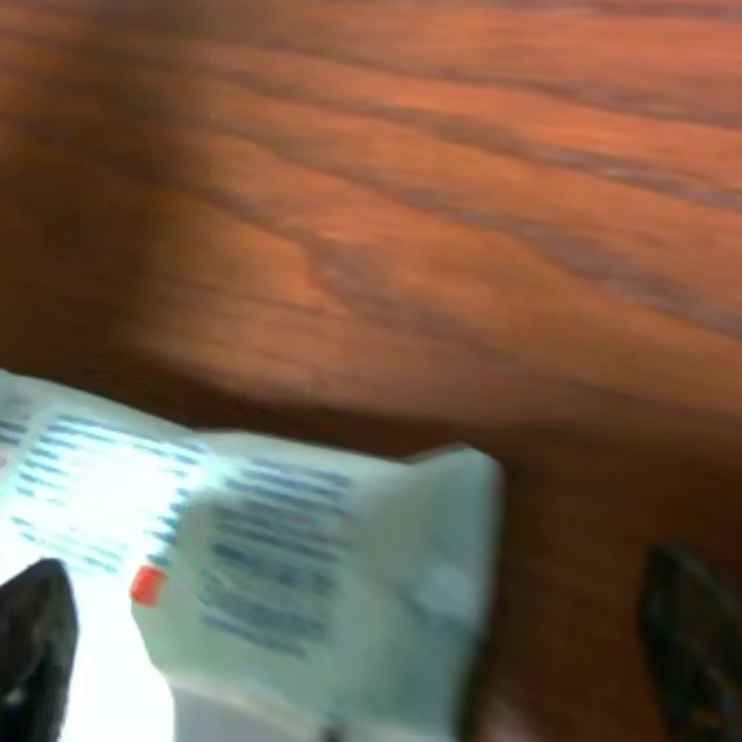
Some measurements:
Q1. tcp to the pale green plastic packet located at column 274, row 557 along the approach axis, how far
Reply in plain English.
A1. In the pointing direction, the distance still to close between the jaws and the pale green plastic packet located at column 274, row 557 is 0.008 m.

